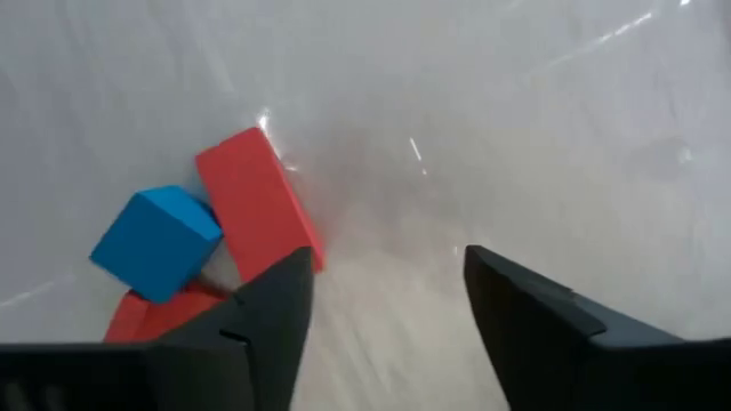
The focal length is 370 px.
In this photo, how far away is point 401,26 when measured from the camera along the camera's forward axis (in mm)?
153

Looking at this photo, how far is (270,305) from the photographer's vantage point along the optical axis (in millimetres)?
70

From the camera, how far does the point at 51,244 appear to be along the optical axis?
5.95 inches

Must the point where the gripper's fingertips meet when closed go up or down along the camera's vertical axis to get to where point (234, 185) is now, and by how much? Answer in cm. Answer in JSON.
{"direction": "up", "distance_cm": 2.5}

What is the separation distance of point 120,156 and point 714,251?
27.1cm

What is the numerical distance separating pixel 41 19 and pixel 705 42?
277 millimetres

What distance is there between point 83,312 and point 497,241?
181mm

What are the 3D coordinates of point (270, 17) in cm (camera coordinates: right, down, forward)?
(-3.7, -7.5, 14.8)

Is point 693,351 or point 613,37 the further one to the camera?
point 613,37

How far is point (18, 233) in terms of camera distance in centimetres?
15.0

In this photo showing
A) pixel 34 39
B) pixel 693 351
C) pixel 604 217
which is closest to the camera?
pixel 693 351

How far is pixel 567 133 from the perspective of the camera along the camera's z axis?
16.3 cm

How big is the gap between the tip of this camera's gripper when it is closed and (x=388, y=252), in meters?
0.054

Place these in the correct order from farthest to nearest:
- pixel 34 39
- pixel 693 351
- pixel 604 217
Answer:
pixel 604 217 → pixel 34 39 → pixel 693 351

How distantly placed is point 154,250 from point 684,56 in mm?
232

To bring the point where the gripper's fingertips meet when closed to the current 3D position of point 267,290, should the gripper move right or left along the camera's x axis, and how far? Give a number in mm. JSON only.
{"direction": "left", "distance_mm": 30}

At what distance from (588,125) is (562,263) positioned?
0.063m

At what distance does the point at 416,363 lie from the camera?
0.169 metres

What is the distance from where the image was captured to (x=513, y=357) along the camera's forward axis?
0.080 metres

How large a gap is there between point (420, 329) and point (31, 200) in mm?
172

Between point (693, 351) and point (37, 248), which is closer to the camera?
point (693, 351)

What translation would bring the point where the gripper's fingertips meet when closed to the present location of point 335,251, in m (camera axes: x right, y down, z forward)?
(-0.023, 0.002, 0.052)

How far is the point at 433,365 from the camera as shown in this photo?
170 mm

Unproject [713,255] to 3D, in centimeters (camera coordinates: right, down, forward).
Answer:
(16.7, 2.5, 17.5)

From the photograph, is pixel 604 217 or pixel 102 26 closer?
pixel 102 26

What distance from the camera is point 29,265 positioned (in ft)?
0.497

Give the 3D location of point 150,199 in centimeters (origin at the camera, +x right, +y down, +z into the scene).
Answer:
(-7.1, -0.1, 12.3)
